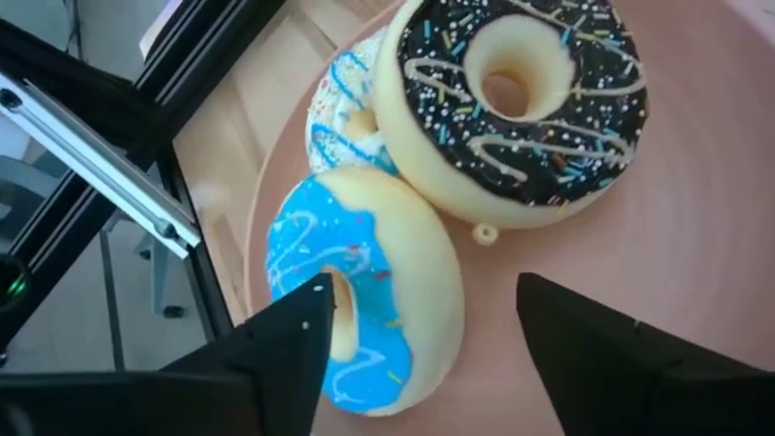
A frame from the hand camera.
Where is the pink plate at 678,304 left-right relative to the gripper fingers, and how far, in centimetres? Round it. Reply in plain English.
The off-center distance of the pink plate at 678,304 from the gripper centerline is 7cm to the right.

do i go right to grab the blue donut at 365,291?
No.

